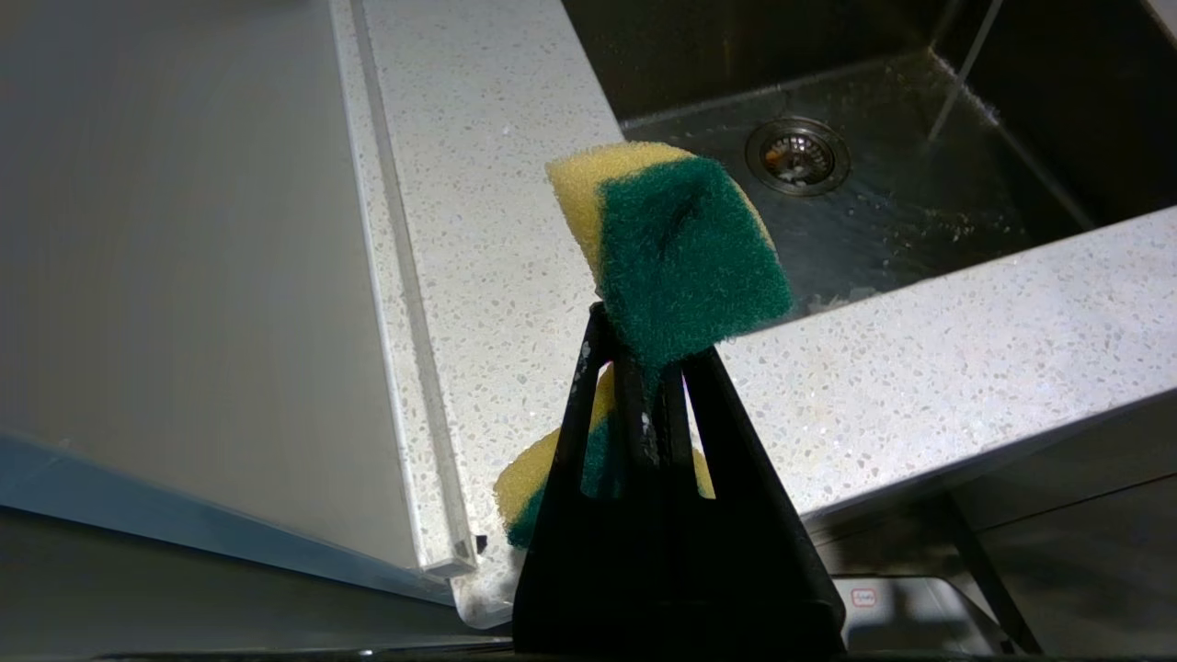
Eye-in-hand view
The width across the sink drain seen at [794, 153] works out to 12.1 cm.
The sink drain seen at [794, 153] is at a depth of 69.8 cm.
